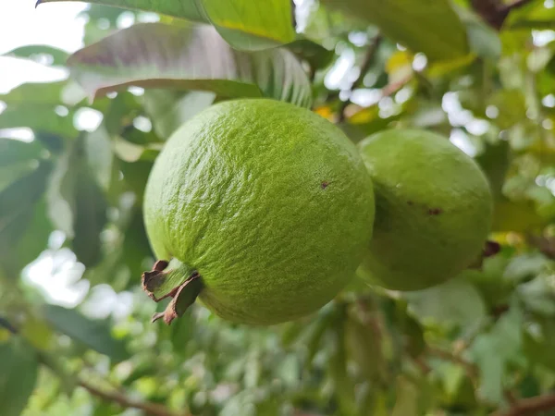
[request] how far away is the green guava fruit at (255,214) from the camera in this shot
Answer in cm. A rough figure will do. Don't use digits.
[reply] twenty-one centimetres
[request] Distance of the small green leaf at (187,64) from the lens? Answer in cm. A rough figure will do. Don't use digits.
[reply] twenty-five centimetres
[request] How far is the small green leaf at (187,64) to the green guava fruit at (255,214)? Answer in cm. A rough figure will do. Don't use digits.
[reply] seven centimetres
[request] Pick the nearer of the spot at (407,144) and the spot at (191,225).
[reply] the spot at (191,225)
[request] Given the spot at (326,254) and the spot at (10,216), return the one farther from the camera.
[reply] the spot at (10,216)
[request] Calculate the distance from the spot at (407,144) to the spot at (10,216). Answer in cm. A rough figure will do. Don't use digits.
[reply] twenty centimetres
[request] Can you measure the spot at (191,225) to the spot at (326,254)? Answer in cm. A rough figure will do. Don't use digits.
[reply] four centimetres
